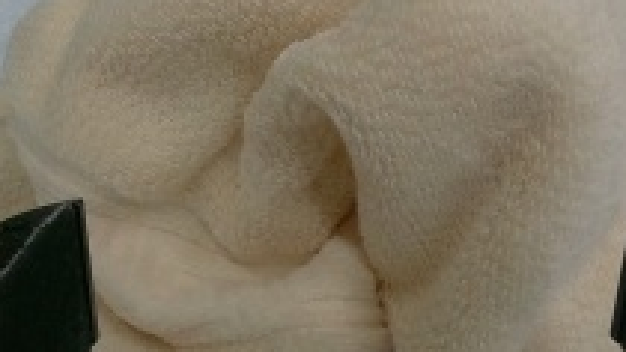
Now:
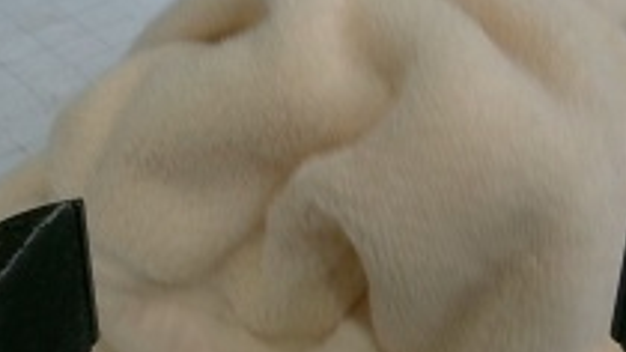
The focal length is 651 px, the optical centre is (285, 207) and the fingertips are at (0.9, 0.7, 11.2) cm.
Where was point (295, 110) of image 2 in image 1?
out of view
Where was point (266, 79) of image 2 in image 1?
out of view
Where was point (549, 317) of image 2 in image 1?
[554, 202]
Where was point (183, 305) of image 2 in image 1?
[156, 227]
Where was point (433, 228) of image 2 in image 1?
[427, 106]
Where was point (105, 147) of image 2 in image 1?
[66, 54]
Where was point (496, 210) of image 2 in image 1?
[495, 83]
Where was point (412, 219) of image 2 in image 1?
[404, 97]
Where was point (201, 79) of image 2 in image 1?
out of view
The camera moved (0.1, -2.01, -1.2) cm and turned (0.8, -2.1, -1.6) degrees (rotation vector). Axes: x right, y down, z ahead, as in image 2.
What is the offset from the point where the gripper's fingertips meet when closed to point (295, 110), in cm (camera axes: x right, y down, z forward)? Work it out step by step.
Same point in image 1: out of view, so can't triangulate
Estimated depth ≈ 14.3 cm
Right of the camera = (x − centre x) × depth ÷ focal length = (295 − 285) × 14.3 ÷ 651 = 0.2 cm
Down from the camera = (y − centre y) × depth ÷ focal length = (110 − 207) × 14.3 ÷ 651 = -2.1 cm
From the fingertips = (right, down, depth) − fingertips = (0.2, -2.1, 14.3) − (0.9, 0.7, 11.2) = (-0.7, -2.8, 3.1) cm
Would closing now pinch that exact spot? no
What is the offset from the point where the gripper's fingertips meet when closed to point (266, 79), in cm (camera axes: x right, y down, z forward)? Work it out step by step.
Same point in image 1: out of view, so can't triangulate
Estimated depth ≈ 14.4 cm
Right of the camera = (x − centre x) × depth ÷ focal length = (266 − 285) × 14.4 ÷ 651 = -0.4 cm
Down from the camera = (y − centre y) × depth ÷ focal length = (79 − 207) × 14.4 ÷ 651 = -2.8 cm
From the fingertips = (right, down, depth) − fingertips = (-0.4, -2.8, 14.4) − (0.9, 0.7, 11.2) = (-1.3, -3.5, 3.2) cm
Would closing now pinch that exact spot? no
